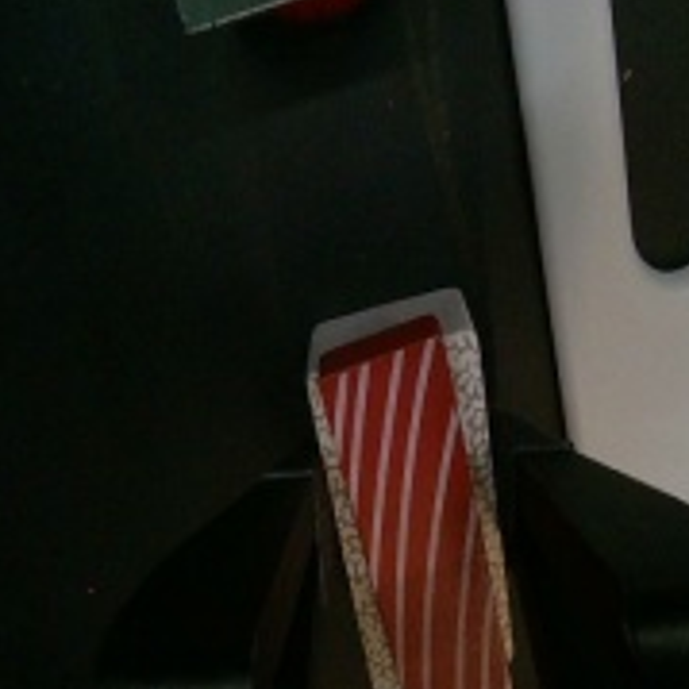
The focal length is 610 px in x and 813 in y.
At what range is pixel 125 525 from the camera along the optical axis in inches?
6.27

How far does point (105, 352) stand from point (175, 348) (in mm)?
16

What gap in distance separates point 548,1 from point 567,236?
3.7 centimetres

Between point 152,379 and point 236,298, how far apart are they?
0.086ft

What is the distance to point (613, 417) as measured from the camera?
0.14 metres

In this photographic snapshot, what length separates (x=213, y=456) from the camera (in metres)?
0.15

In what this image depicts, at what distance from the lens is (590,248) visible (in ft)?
0.43

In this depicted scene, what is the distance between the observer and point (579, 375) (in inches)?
5.53

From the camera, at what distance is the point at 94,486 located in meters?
0.16

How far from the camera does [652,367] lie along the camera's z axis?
0.456 feet

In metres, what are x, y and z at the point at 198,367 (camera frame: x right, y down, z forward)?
(-0.034, 0.004, 0.145)

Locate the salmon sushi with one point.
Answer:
(409,529)

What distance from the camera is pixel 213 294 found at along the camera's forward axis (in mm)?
140

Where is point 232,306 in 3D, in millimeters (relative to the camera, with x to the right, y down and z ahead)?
(-25, -7, 140)
